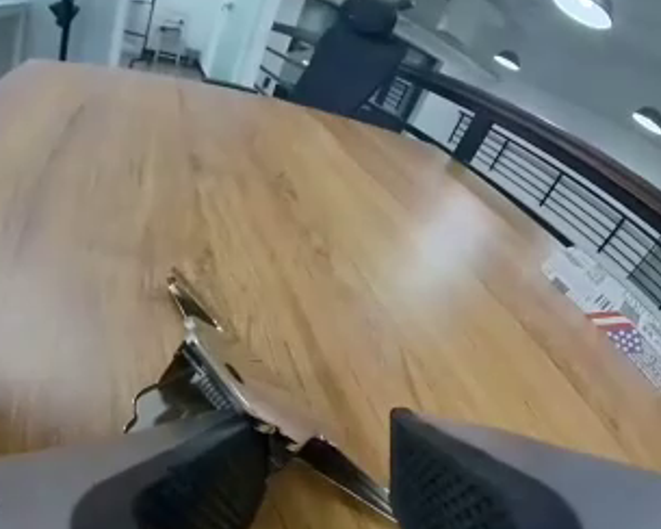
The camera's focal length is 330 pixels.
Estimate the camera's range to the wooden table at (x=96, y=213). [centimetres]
Roughly 20.7 centimetres from the viewpoint.
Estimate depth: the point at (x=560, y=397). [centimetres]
It's about 24.6 centimetres away.
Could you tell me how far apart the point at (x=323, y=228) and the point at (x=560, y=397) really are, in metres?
My estimate is 0.265 metres.
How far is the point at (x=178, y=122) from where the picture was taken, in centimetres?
It's roughly 38.7 centimetres from the lens.
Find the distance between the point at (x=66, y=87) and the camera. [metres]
Depth: 0.360 metres.
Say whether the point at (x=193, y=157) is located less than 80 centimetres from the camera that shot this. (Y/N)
Y
